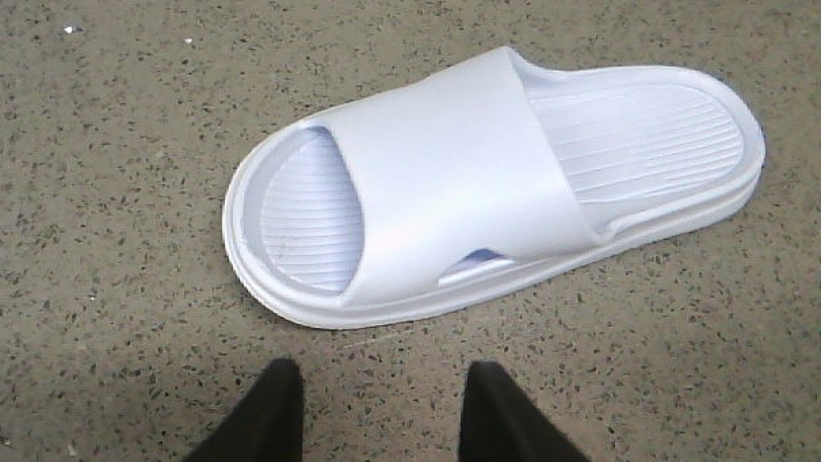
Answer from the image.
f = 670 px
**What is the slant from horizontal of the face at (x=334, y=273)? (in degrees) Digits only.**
13

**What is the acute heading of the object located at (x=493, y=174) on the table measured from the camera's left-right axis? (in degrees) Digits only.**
18

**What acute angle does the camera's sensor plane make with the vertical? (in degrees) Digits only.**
62

